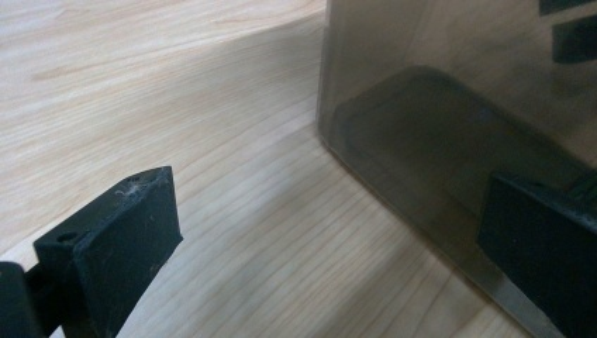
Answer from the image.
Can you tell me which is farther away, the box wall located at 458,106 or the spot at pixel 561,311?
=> The box wall located at 458,106.
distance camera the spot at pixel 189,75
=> 18.8cm.
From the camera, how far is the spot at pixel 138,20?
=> 21.6cm.
